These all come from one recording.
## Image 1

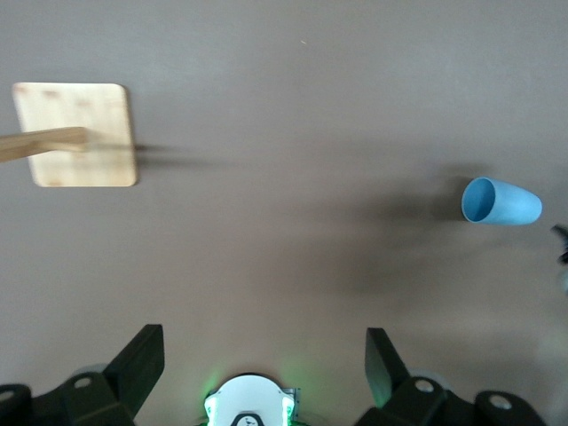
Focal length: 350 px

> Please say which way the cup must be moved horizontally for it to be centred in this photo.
left
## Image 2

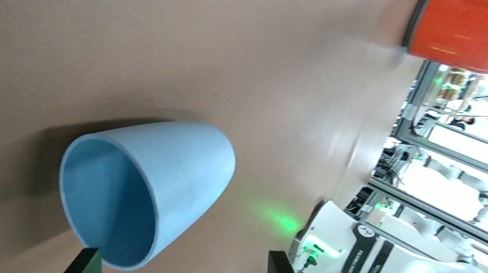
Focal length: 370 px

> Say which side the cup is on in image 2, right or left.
left
